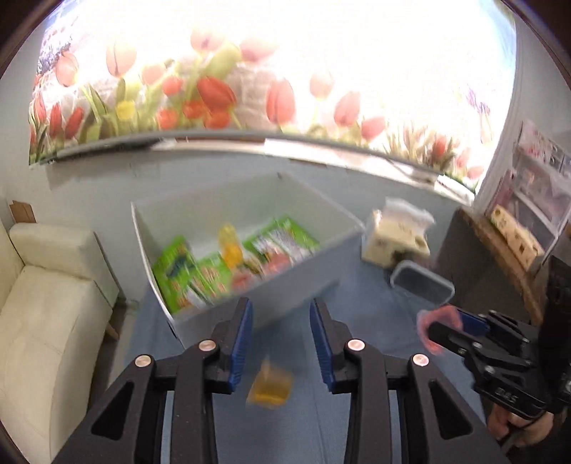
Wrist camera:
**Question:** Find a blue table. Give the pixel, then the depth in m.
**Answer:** (333, 425), 0.197 meters

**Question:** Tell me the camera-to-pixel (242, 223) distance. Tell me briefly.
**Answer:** 0.432 meters.

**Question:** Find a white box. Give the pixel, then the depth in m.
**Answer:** (321, 281), 0.329 meters

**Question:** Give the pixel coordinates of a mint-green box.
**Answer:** This image doesn't seem to have a mint-green box in it.

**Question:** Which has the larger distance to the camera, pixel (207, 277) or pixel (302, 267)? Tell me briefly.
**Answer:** Probably pixel (207, 277).

